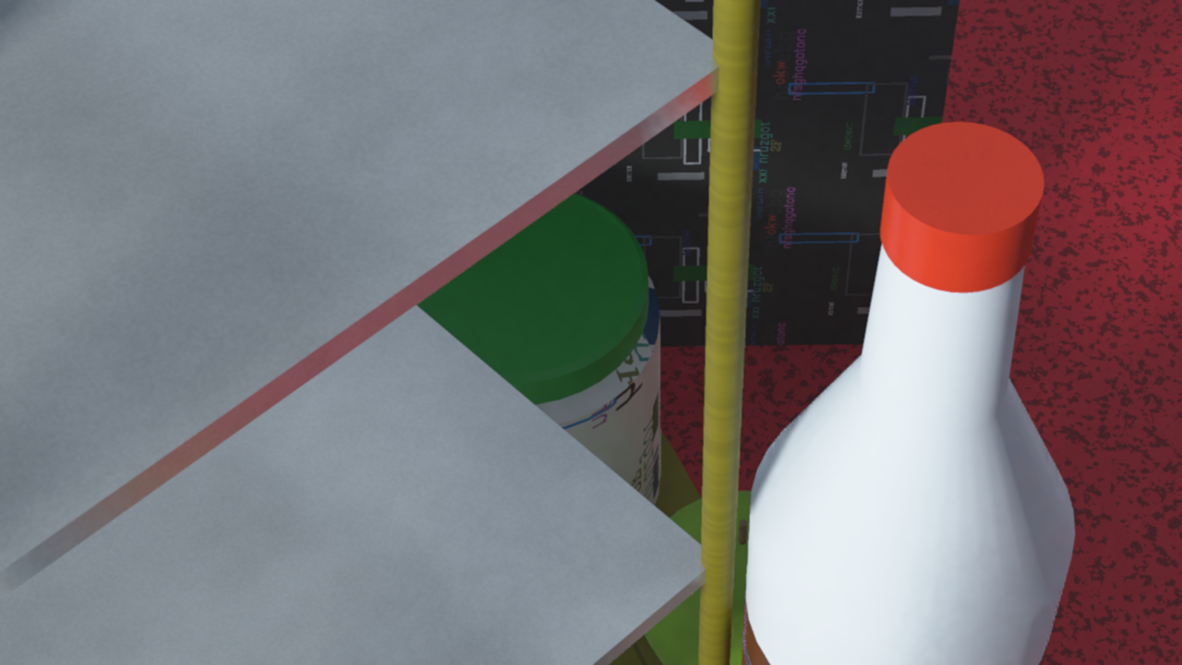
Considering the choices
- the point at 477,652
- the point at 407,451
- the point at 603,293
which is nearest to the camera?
the point at 477,652

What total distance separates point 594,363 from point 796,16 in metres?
0.124

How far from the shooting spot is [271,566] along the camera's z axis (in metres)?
0.506

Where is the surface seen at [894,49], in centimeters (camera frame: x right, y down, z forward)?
(9.4, -8.8, 64.9)

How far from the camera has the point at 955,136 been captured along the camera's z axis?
411 millimetres

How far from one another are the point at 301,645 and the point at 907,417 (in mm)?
155

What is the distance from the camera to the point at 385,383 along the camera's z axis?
1.773 feet

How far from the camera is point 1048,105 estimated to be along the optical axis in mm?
838

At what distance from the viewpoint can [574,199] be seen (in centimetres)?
66.1

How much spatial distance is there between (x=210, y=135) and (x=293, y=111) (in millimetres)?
15

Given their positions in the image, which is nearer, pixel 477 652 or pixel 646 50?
pixel 646 50

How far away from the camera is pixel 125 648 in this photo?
1.616 ft

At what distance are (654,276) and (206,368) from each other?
410 mm

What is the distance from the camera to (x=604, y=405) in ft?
2.081

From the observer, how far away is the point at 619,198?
0.703 metres

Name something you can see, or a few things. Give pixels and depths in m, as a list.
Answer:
- bottle [921,445]: 0.444 m

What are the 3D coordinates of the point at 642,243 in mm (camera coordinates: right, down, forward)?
(18, -31, 720)

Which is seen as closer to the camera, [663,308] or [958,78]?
[663,308]
